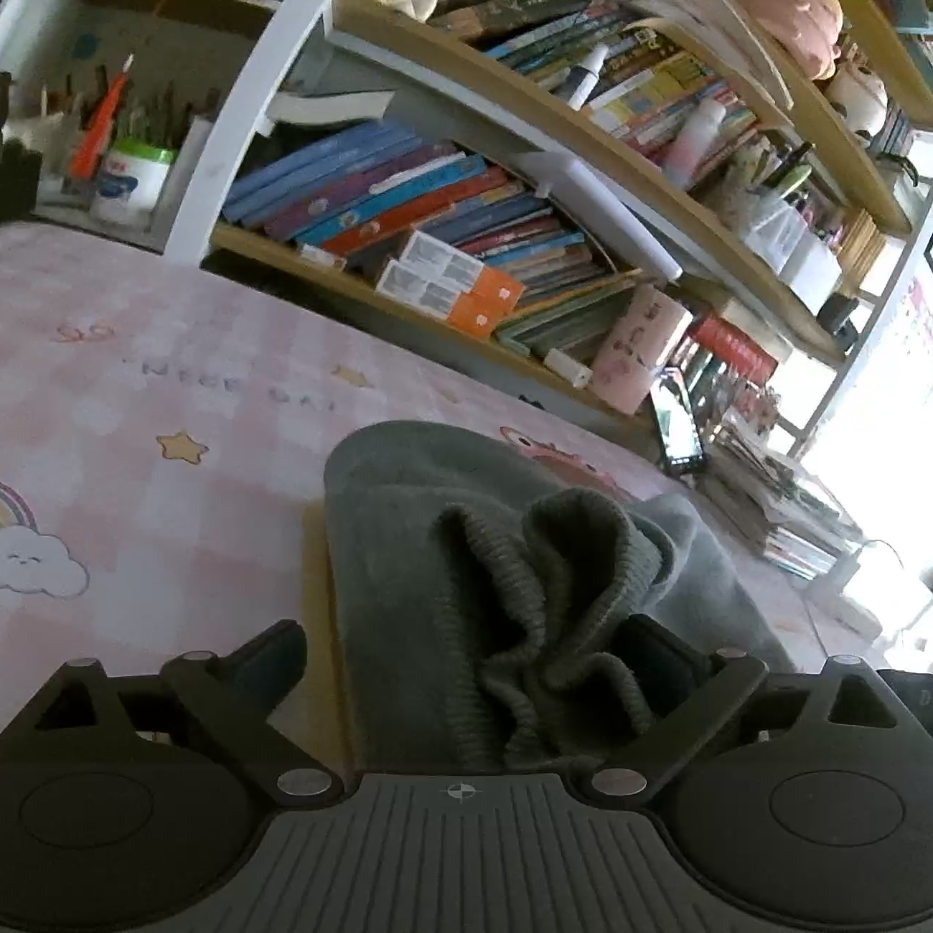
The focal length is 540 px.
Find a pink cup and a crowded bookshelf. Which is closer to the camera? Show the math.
Pink cup: at (642, 345), depth: about 62.1 cm
Crowded bookshelf: at (463, 202), depth: about 55.5 cm
Comparison: 55.5 < 62.1
Closer to the camera: crowded bookshelf
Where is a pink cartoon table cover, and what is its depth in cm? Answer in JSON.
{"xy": [104, 395], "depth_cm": 21.5}
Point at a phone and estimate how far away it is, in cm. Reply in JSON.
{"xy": [678, 424], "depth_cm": 70.8}
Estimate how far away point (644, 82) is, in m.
0.497
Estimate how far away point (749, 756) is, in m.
0.061
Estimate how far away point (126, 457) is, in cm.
19.2
